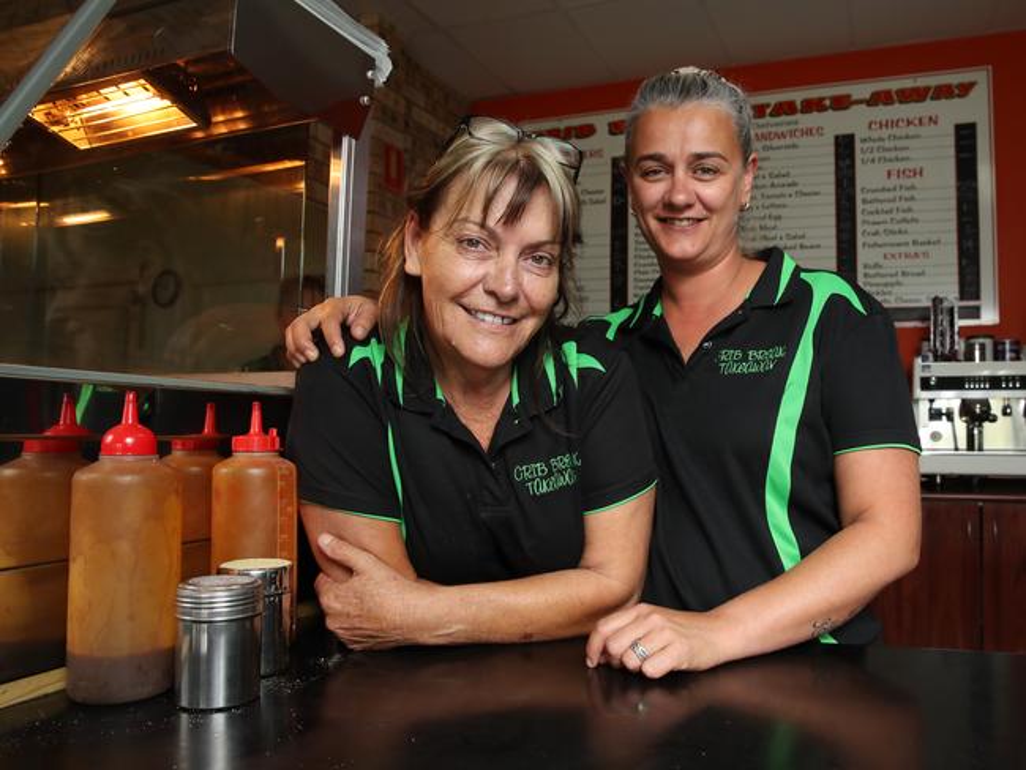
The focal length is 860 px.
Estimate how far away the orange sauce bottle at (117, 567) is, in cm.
85.4
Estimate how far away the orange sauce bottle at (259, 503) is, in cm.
103.1
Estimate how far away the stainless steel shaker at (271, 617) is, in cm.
92.0
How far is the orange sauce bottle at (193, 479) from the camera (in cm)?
108.3
